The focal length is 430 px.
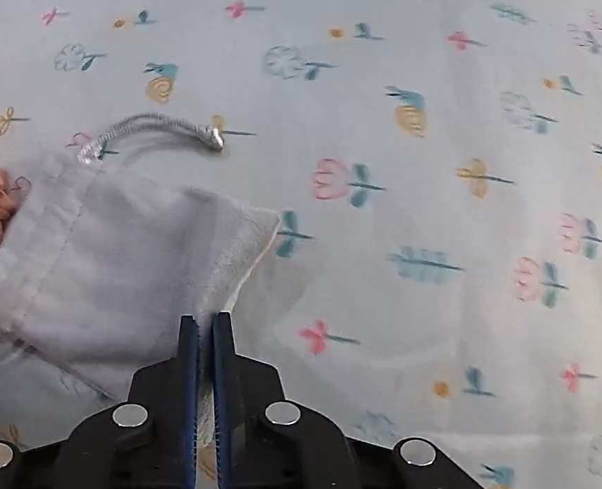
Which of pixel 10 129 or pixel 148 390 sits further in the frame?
pixel 10 129

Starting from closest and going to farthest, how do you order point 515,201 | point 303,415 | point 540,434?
point 303,415 → point 540,434 → point 515,201

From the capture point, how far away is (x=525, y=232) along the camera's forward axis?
0.145 metres

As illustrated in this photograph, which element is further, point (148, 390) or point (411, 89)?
point (411, 89)

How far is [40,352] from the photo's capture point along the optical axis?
12.8 centimetres

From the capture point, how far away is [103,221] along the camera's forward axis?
0.450ft

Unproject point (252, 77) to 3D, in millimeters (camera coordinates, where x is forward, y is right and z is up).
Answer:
(159, -17, 64)

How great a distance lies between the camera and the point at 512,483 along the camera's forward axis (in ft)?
0.401

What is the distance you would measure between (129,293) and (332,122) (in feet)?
0.305

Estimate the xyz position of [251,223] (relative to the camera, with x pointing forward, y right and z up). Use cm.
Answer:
(13.4, -1.5, 0.6)

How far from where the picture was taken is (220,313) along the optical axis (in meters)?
0.122

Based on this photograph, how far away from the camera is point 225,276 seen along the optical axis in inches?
5.02

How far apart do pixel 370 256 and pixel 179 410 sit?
0.082 metres

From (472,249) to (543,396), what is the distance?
6.0 centimetres

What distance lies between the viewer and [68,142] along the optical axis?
0.152m

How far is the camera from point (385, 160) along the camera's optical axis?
15.1 centimetres

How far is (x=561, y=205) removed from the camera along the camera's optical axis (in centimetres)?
14.8

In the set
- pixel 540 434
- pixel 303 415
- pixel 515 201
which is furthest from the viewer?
pixel 515 201

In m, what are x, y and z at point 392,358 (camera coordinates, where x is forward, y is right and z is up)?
(0.134, 0.030, -0.036)

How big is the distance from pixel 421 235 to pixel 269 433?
0.090 metres

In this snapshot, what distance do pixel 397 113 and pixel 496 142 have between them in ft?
0.136

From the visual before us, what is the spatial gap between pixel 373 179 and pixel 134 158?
0.087m
